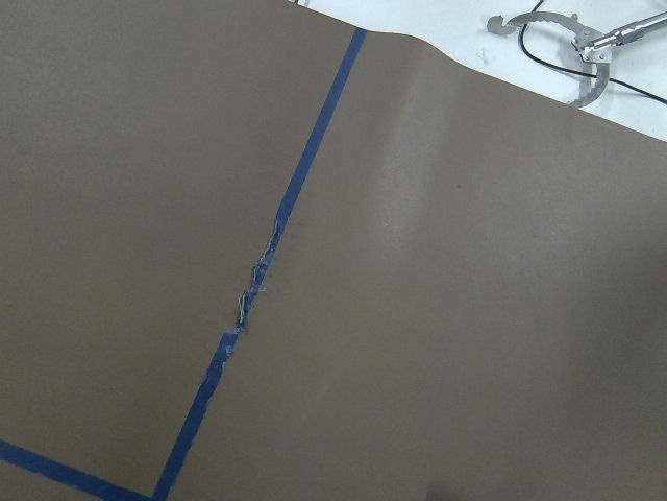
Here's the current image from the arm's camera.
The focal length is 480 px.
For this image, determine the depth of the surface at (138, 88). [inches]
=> 15.1 in.
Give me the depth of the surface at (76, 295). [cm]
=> 32.7 cm.
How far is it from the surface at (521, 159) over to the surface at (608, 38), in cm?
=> 29.2 cm.
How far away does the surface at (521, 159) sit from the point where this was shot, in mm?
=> 405 mm.
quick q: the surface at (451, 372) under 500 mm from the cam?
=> Yes.
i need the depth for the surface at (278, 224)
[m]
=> 0.360 m.
